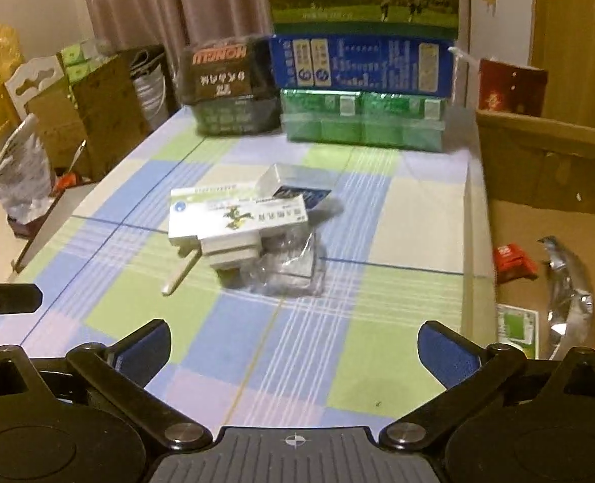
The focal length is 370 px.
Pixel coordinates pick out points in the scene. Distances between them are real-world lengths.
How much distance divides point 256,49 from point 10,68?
1280 mm

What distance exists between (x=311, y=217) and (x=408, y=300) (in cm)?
17.5

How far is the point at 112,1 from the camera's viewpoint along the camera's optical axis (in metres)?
1.50

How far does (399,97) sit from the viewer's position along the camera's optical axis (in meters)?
0.53

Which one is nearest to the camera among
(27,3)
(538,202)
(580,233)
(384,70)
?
(580,233)

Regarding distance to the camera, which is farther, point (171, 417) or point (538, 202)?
point (538, 202)

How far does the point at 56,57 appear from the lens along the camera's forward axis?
50.06 inches

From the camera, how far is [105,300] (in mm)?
420

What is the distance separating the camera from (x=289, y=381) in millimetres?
325

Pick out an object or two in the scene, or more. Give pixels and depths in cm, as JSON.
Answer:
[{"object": "open cardboard box", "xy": [549, 165], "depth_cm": 39.8}, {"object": "green-white pack", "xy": [516, 326], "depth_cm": 28.9}, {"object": "red packet", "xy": [514, 263], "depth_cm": 35.9}, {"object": "silver foil bag", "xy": [569, 288], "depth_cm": 27.9}]

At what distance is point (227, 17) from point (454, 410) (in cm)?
176.9

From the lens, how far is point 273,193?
437mm

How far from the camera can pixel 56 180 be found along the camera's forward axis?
113.8cm

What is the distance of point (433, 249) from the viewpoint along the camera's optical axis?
1.390 ft

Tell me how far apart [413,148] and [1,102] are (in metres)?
1.56

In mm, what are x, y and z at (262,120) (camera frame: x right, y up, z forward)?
(-62, 217, 656)

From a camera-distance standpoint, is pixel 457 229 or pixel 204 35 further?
pixel 204 35

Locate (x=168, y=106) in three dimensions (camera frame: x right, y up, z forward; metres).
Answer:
(-0.622, 0.648, 1.674)
